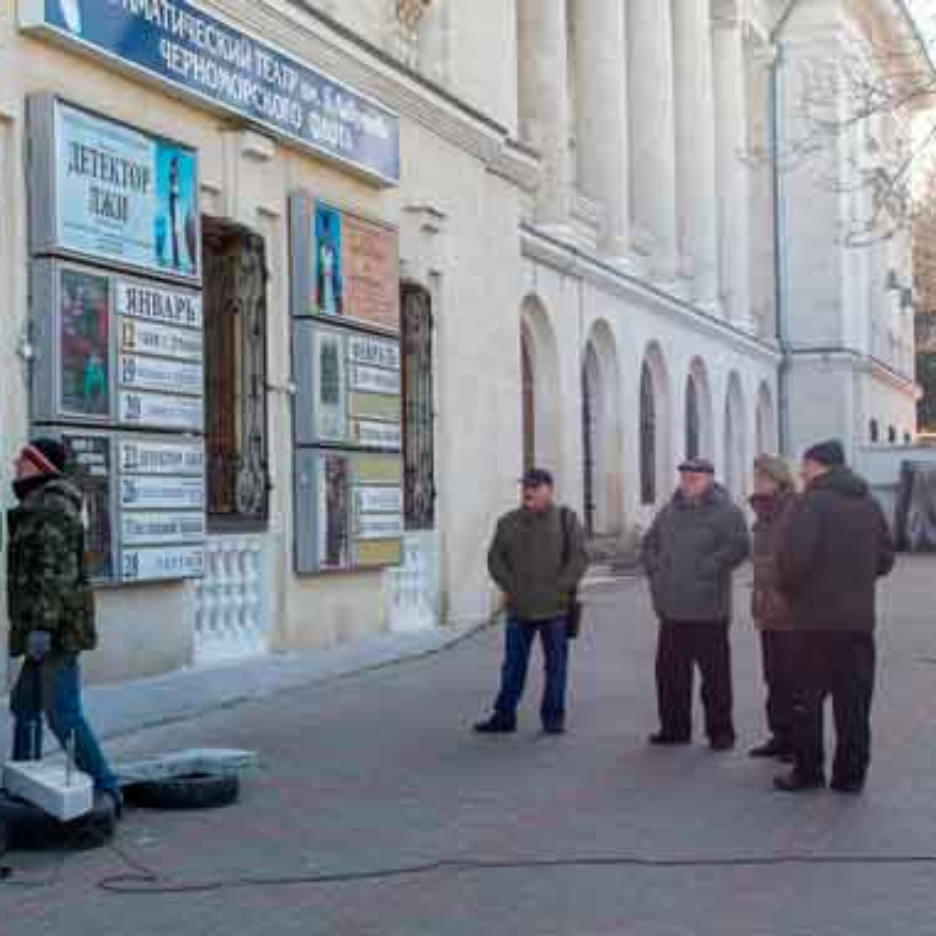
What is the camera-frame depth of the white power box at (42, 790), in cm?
757.4
